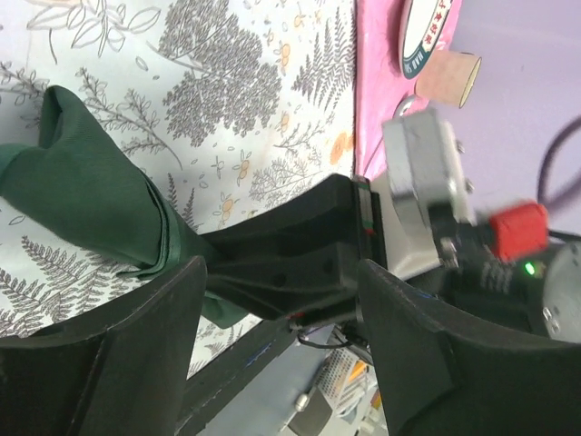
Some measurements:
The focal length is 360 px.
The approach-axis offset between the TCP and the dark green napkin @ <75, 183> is 1.8 cm.
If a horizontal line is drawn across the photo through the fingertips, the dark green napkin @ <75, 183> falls above it.
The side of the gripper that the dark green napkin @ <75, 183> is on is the left.
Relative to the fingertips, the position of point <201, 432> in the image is lower.
